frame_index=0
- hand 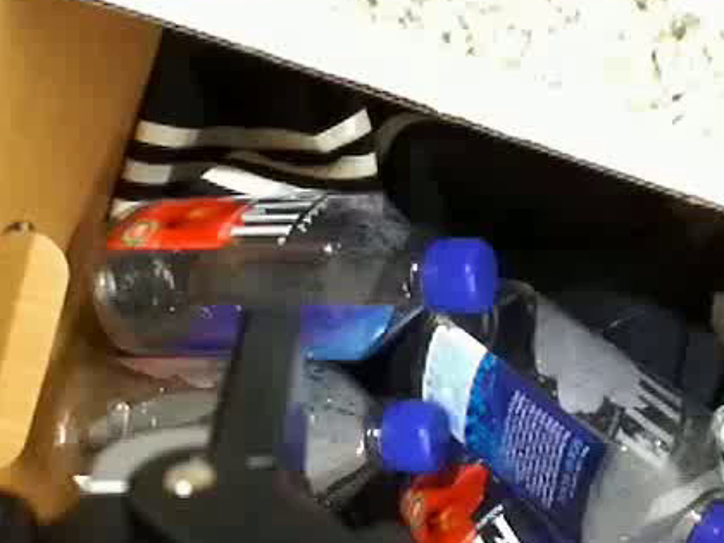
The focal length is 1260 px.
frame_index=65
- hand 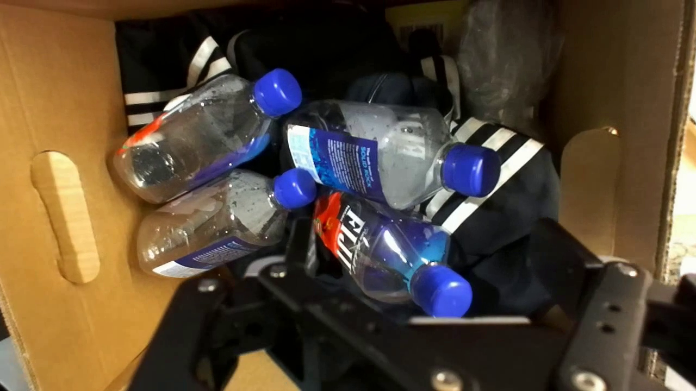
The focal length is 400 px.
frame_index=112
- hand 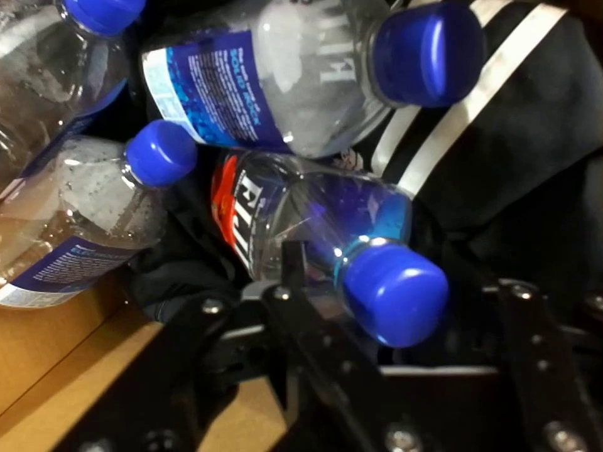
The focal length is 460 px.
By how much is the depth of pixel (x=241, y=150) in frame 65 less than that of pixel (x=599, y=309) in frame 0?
0.231 meters

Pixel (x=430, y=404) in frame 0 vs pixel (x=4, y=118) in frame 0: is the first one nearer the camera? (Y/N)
N

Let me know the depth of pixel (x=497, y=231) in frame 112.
0.203 meters

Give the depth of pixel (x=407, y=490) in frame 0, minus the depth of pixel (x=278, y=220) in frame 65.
0.257 meters

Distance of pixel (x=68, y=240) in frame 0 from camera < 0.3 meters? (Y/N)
N

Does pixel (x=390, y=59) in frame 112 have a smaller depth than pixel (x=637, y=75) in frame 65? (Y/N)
Y

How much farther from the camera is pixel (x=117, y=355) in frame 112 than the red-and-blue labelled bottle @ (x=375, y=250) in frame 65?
0.094 meters

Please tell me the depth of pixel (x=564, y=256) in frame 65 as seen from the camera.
0.136 meters

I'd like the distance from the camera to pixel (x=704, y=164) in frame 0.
0.522 meters

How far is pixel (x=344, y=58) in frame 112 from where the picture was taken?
0.161 meters

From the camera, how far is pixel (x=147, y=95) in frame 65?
0.378 meters

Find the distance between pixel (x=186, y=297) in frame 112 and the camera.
0.353 meters

